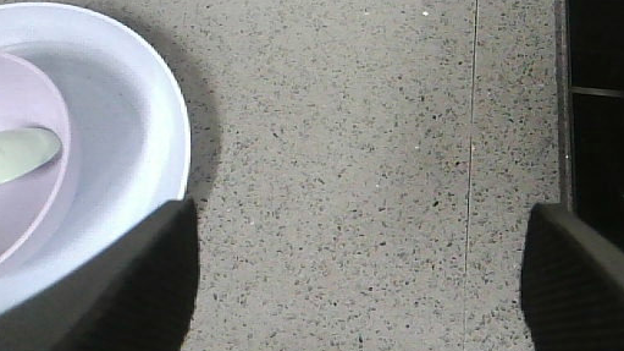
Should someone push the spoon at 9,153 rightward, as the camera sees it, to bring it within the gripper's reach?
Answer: yes
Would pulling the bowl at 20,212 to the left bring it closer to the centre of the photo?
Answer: no
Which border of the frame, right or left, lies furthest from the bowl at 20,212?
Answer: right
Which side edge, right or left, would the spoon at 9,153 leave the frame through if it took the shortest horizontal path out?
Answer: left
